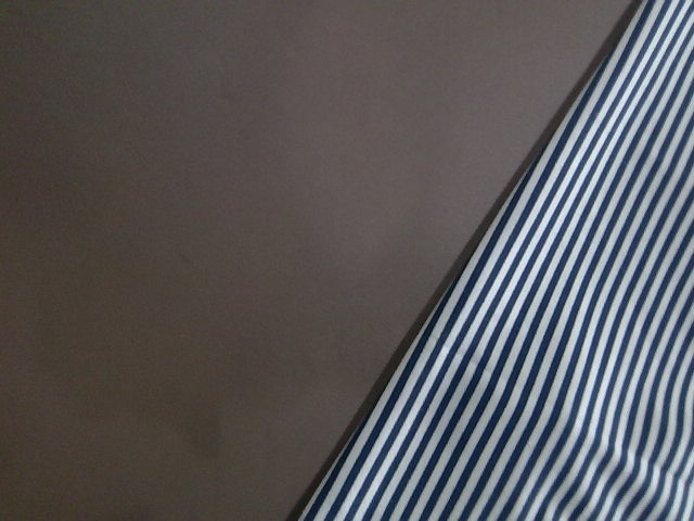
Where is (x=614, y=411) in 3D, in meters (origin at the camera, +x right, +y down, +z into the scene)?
(0.104, 0.058, 0.197)

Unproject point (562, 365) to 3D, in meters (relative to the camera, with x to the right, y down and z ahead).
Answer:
(0.084, 0.040, 0.197)

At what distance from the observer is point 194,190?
195mm

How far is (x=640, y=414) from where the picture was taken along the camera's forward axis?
0.199 meters

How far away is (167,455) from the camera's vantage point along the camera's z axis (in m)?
0.183

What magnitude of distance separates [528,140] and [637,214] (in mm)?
54

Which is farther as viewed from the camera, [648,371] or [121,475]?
[648,371]

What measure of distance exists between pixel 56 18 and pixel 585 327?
0.241 metres

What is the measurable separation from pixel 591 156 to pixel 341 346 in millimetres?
129

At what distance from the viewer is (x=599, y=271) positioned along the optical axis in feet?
0.670

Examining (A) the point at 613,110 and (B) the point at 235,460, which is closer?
(B) the point at 235,460

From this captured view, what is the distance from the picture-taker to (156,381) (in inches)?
7.31

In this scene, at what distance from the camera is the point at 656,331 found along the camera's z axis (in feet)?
0.671

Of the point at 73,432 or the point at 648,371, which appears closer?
the point at 73,432

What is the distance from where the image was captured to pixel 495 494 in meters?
0.190

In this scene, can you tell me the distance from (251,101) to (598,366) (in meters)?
0.173

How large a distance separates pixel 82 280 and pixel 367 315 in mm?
107

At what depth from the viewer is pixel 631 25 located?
0.718 ft

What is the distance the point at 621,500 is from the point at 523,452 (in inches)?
1.63

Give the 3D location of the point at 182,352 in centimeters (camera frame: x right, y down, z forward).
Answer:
(-6.1, 3.3, 18.8)

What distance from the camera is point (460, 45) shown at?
212 millimetres
